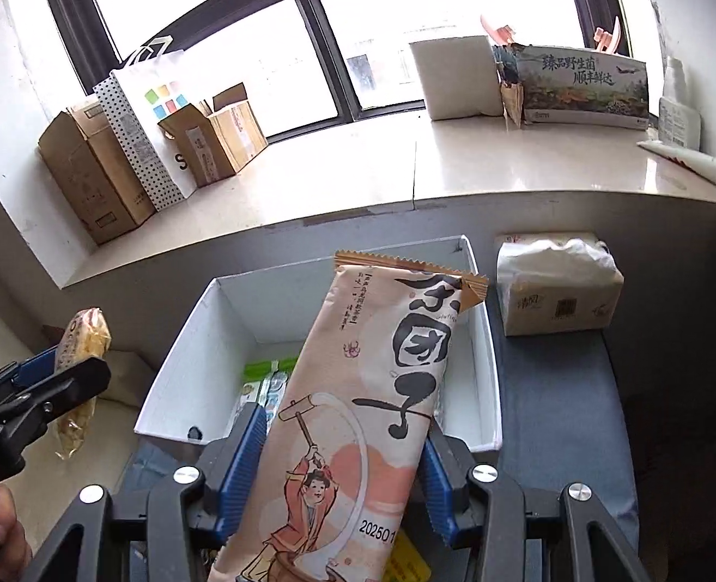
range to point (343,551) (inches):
2.7
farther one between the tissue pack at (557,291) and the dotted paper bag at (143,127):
dotted paper bag
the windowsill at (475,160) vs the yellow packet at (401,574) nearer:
yellow packet
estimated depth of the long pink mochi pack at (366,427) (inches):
3.7
